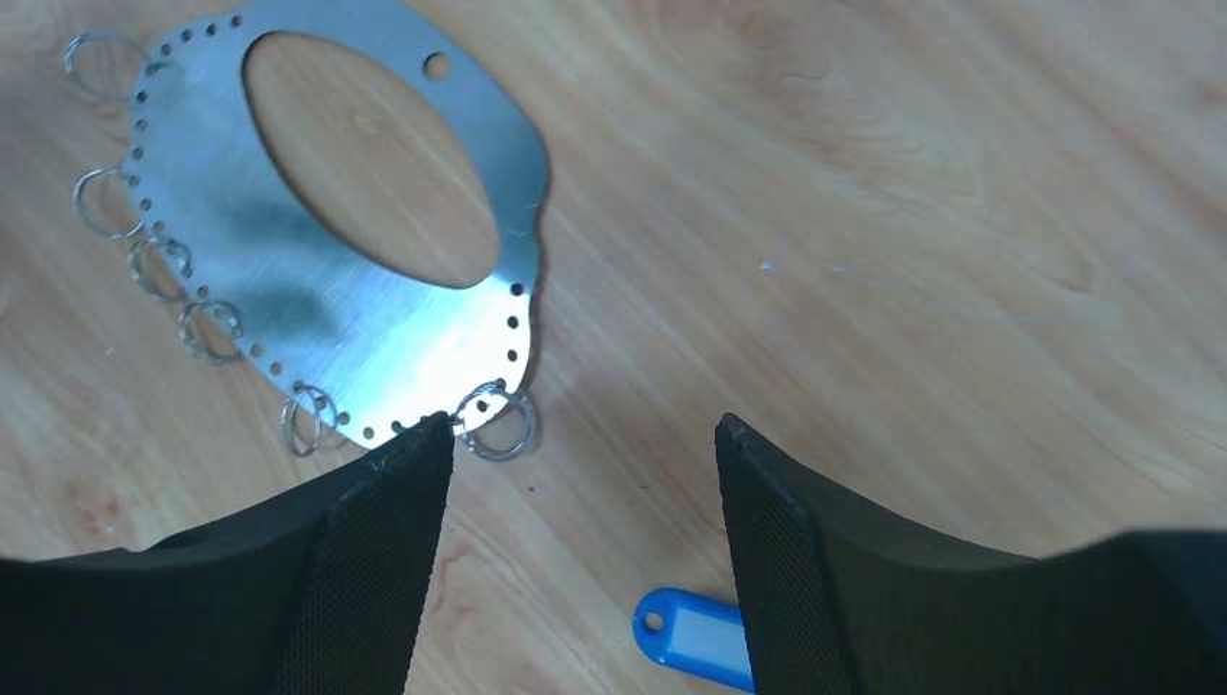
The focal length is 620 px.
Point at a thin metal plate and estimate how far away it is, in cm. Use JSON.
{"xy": [394, 340], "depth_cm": 19.6}
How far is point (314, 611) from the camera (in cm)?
7.8
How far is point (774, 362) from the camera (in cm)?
17.5
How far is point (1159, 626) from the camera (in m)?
0.034
